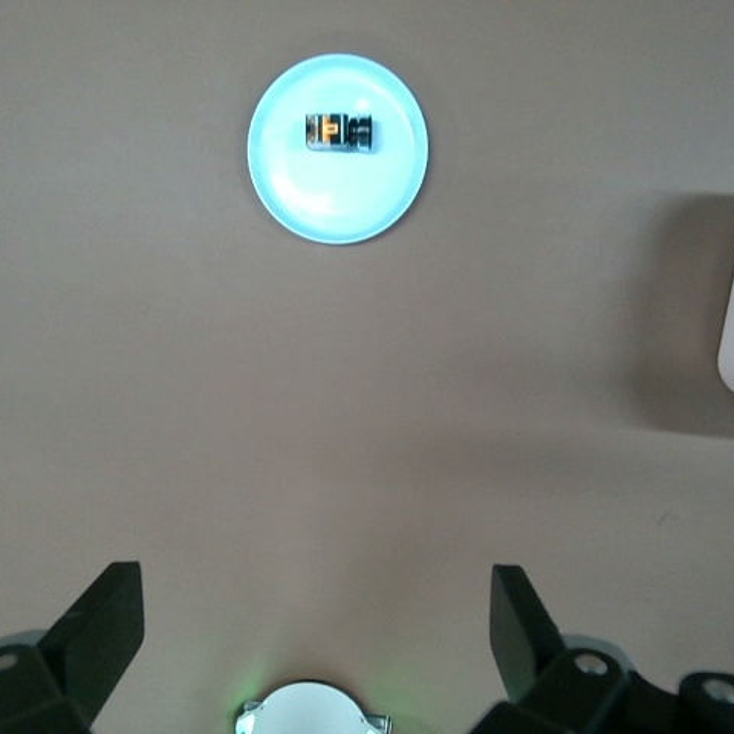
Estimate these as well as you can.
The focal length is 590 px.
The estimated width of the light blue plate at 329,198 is 184 millimetres.
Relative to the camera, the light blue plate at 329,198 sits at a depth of 624 millimetres.
